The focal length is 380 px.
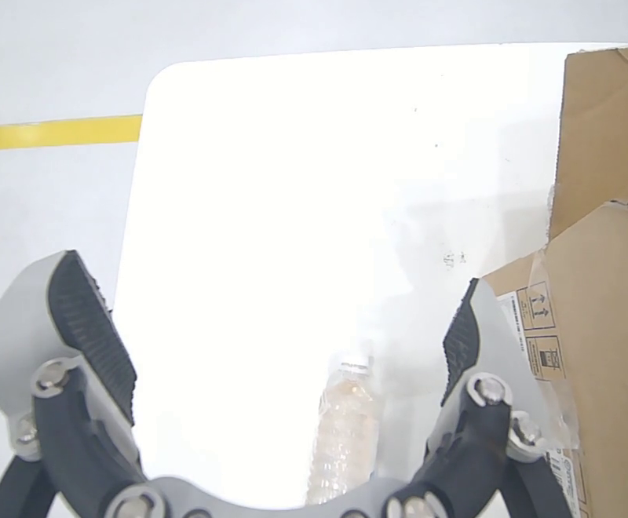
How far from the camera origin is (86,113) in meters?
1.22

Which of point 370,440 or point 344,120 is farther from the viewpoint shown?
point 344,120

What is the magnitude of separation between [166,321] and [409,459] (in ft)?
1.02

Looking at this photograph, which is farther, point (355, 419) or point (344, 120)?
point (344, 120)

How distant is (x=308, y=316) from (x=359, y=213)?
0.14 m

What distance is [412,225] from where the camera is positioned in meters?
0.46

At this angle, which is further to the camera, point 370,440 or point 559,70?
point 559,70

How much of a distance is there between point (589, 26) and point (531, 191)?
1.19 meters

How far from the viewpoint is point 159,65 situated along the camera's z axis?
1.26 meters

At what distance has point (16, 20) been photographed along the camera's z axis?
134.3 cm

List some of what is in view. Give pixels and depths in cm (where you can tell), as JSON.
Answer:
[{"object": "clear bottle", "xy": [345, 428]}, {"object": "table", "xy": [278, 177], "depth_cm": 48.5}]

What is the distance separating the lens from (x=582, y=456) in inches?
10.05

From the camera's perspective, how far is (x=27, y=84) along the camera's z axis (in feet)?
4.11

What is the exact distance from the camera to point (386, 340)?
42.5 centimetres

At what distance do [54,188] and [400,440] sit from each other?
4.328 ft

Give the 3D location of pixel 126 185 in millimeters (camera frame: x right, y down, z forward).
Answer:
(-610, -241, 1172)

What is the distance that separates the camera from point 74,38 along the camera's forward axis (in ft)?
4.29

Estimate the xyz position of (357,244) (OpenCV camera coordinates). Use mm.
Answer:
(52, -17, 456)
